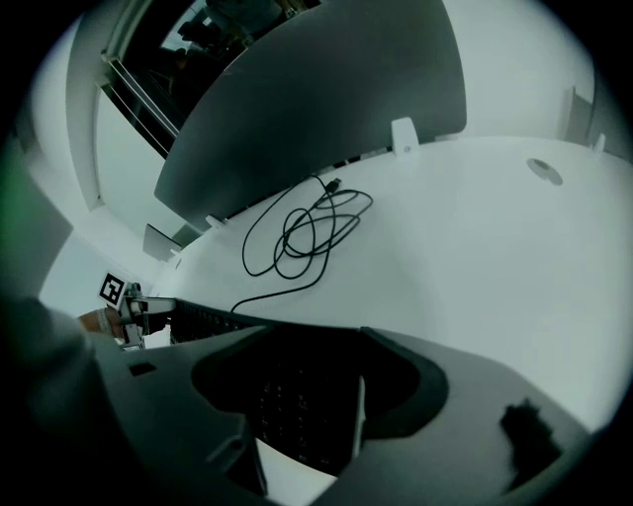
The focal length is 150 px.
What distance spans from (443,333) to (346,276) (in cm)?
10.2

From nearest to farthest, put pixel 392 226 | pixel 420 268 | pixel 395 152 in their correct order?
pixel 420 268 → pixel 392 226 → pixel 395 152

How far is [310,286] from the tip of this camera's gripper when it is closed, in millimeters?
63

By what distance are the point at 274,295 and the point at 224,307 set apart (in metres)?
0.123

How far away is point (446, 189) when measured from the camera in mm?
142

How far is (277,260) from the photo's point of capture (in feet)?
0.706

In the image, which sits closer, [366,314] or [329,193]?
[366,314]

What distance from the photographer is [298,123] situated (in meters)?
0.198

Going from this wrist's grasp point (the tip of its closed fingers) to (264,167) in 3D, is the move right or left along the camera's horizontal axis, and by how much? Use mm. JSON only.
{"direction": "left", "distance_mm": 107}

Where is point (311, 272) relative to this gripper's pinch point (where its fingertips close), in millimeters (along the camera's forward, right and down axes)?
(72, -3, -31)

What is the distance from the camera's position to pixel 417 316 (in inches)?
4.09

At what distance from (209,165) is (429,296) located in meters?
0.446

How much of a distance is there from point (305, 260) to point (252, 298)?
0.320 feet

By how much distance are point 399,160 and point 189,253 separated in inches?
31.97

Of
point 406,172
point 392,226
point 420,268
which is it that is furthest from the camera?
point 406,172

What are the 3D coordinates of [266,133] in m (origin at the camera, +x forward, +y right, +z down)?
(0.215, -0.093, -0.212)

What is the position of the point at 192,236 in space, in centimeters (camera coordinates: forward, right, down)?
(88.0, -90.8, -12.2)

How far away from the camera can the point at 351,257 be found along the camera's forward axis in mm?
162

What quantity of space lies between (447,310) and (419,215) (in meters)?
0.102

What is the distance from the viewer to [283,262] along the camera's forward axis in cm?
20.9

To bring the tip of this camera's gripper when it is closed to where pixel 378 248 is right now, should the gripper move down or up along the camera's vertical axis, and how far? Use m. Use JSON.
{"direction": "up", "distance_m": 0.058}

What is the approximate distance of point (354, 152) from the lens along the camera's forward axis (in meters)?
0.235

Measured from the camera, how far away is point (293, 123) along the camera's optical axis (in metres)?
0.198

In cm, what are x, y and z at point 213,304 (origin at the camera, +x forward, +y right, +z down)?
(25.1, -20.9, 10.1)

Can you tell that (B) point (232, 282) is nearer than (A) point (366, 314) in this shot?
No

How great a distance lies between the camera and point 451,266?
107 mm

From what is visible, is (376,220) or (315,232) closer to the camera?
(376,220)
